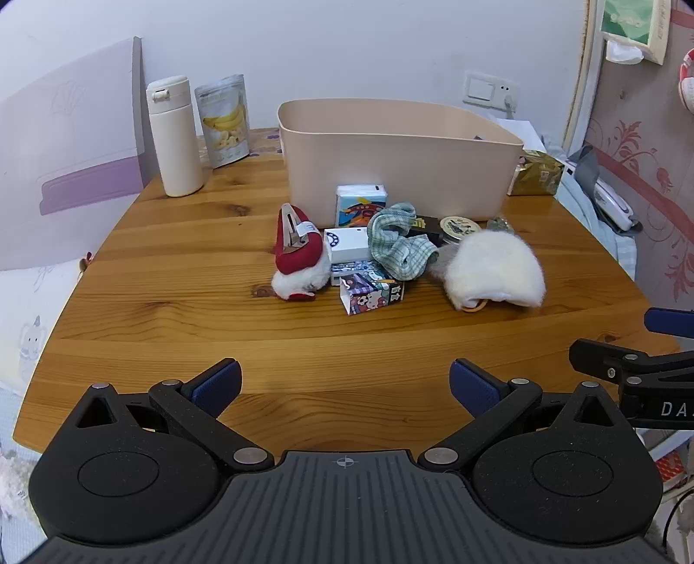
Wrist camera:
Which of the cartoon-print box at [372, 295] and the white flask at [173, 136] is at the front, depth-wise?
The cartoon-print box.
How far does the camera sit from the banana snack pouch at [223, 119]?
47.3cm.
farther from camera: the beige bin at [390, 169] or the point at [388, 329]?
The beige bin at [390, 169].
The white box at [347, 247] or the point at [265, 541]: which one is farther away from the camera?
The white box at [347, 247].
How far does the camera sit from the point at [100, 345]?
22.9cm.
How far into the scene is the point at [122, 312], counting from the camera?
26.0cm.
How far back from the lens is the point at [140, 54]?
48.9cm.
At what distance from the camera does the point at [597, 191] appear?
53.9cm.
